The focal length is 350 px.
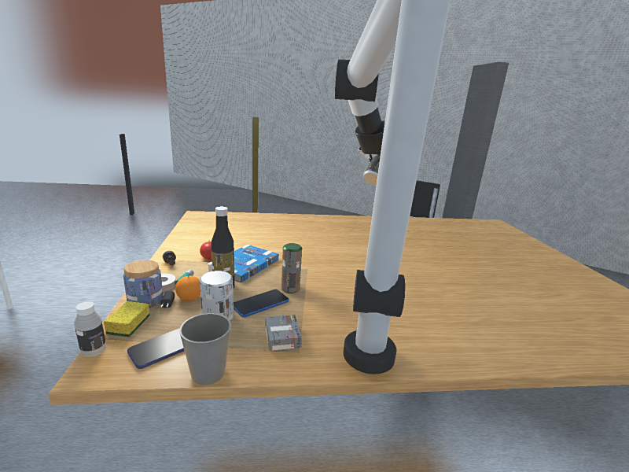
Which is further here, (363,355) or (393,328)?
(393,328)

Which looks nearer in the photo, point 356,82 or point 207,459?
point 356,82

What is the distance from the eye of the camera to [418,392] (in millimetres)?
1780

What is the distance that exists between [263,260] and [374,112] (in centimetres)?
55.6

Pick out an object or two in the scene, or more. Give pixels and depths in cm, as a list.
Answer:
- bottle (222, 245): 92.3 cm
- can (291, 267): 95.4 cm
- book (250, 261): 110.8 cm
- phone (259, 303): 91.6 cm

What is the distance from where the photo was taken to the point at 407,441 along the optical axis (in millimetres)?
1517

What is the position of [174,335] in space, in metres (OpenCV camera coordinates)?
(-0.308, 0.218, 0.774)

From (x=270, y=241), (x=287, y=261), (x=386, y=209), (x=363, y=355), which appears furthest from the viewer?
(x=270, y=241)

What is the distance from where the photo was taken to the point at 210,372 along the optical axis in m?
0.647

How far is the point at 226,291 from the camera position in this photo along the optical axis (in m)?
0.807

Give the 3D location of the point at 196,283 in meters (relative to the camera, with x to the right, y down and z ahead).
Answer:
(-0.301, 0.122, 0.903)

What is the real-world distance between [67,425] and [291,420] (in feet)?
3.094

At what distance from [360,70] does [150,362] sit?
2.350 feet

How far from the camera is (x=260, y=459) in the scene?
140.0 cm

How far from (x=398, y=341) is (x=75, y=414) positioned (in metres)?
1.528

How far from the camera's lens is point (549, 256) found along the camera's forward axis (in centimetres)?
137.0

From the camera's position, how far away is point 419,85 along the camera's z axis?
503 mm

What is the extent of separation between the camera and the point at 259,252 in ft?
3.850
